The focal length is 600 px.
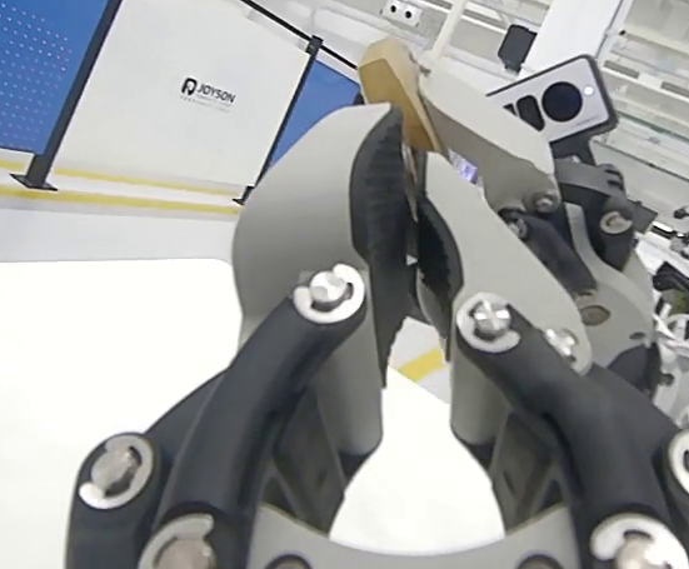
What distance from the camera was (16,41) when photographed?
216.0cm

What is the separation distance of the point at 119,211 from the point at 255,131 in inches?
43.89

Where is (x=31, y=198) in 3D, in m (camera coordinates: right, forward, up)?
(-1.154, 2.350, 0.324)

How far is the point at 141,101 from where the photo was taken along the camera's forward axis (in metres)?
2.750

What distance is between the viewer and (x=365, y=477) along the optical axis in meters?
0.517

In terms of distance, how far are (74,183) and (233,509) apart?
2.882 meters

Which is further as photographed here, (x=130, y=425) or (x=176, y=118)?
(x=176, y=118)

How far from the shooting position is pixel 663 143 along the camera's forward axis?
22.075ft

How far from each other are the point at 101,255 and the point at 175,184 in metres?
1.123

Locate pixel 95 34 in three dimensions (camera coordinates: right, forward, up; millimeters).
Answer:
(-997, 2372, 985)

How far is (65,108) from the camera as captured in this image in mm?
2458

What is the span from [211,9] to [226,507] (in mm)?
3037

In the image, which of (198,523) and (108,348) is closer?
(198,523)

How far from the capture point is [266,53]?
319.5cm

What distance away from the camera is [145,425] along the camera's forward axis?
466mm

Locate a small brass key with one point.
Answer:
(389, 80)

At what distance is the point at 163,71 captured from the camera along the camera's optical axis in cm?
273.4
